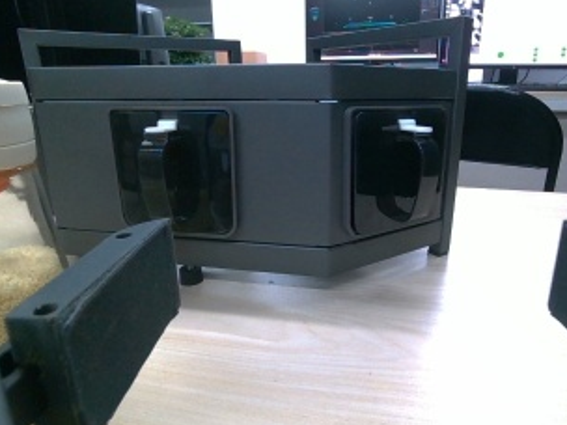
Question: At what distance from the camera does the surface at [484, 360] appear?
Answer: Approx. 0.187 m

Question: Is the surface at [303, 69] nearer to the camera than the surface at [312, 407], or the other way round?
Answer: The surface at [312, 407]

Question: Is the surface at [560, 388] located more distant from the camera compared to the surface at [554, 250]? Write 1 for yes and 0 for no.
Answer: 0

Question: Which is the closer of the two, the surface at [280, 19] or the surface at [84, 286]?
Answer: The surface at [84, 286]

